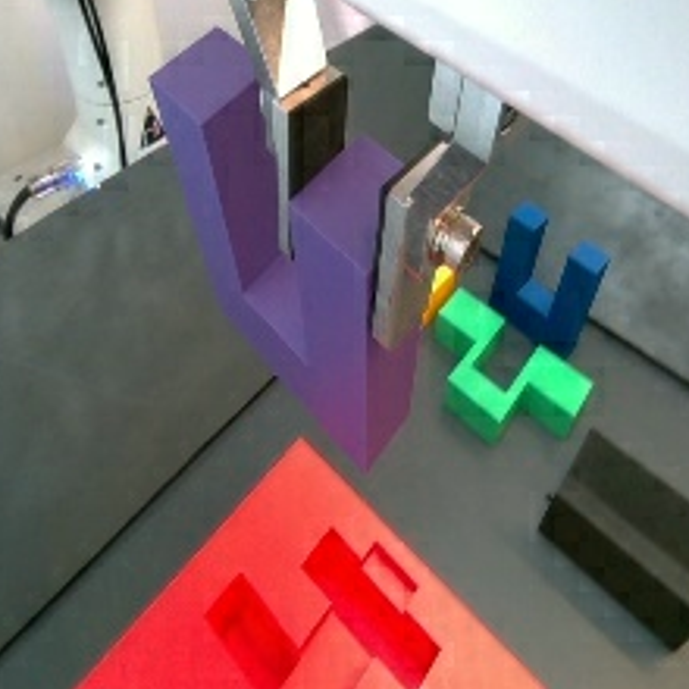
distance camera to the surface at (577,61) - 7 cm
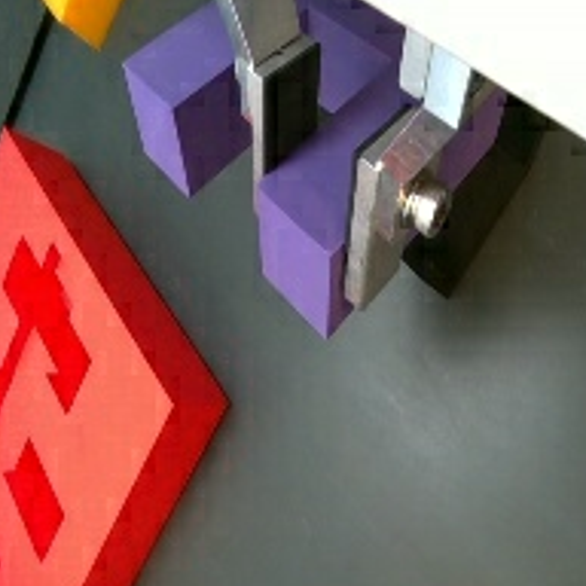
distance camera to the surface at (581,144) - 22 cm
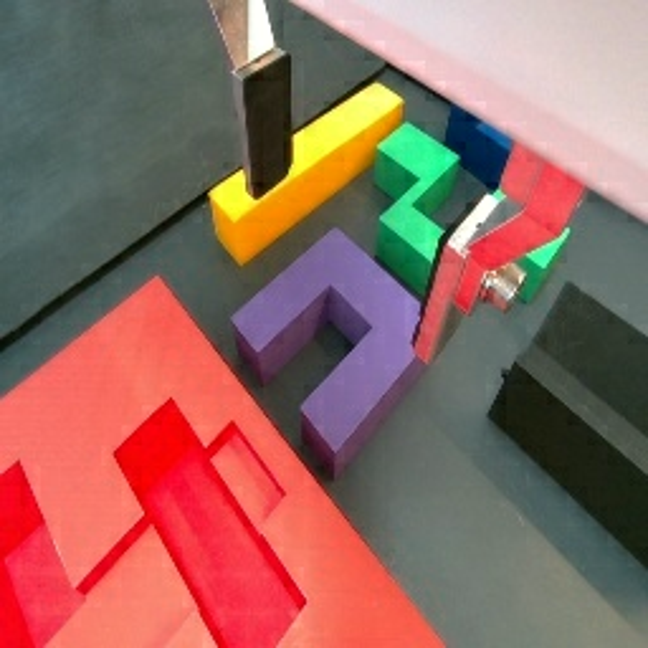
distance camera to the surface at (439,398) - 27 cm
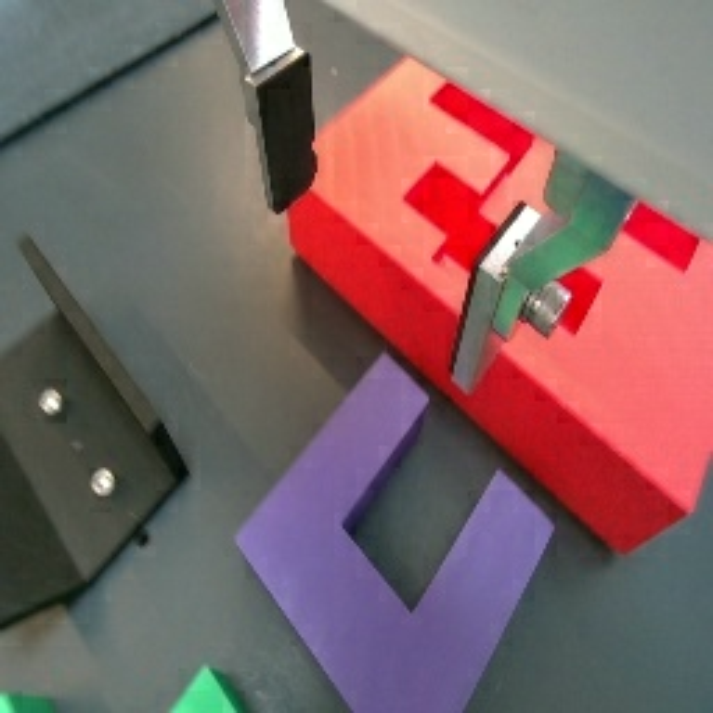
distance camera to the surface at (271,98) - 15 cm
